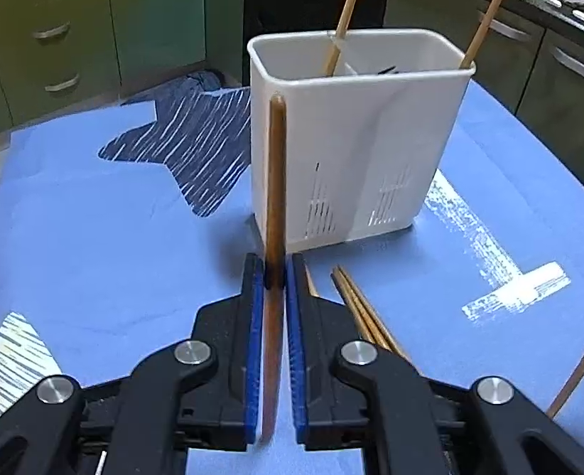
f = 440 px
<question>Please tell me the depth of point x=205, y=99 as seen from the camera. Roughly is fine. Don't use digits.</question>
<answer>forty-eight centimetres</answer>
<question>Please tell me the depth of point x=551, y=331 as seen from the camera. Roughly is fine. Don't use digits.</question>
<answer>thirty-one centimetres</answer>
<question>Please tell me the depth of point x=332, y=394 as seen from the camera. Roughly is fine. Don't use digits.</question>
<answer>eight centimetres</answer>
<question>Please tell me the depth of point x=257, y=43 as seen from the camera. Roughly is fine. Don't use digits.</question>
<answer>twenty-six centimetres</answer>
